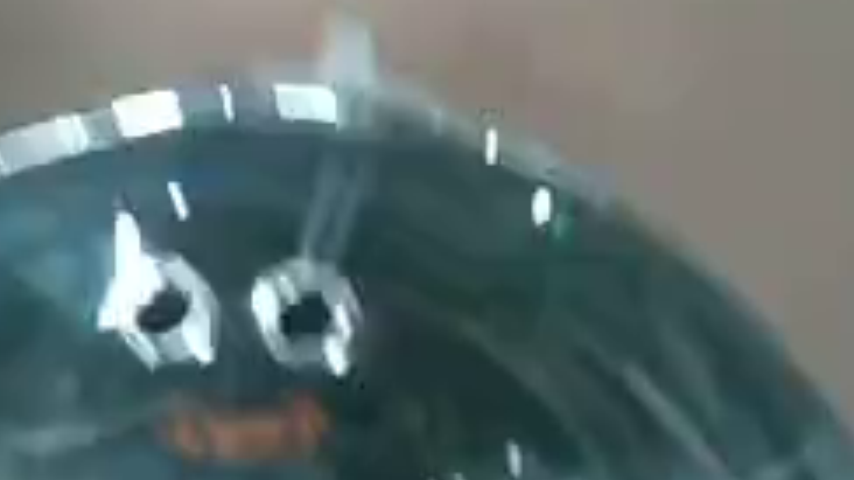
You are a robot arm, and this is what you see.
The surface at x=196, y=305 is 11.2 centimetres above the tabletop.
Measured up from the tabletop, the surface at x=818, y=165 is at 0.0 centimetres.
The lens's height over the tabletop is 34.8 centimetres.
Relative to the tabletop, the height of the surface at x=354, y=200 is 11.8 centimetres.
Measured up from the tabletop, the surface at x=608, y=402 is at 11.4 centimetres.
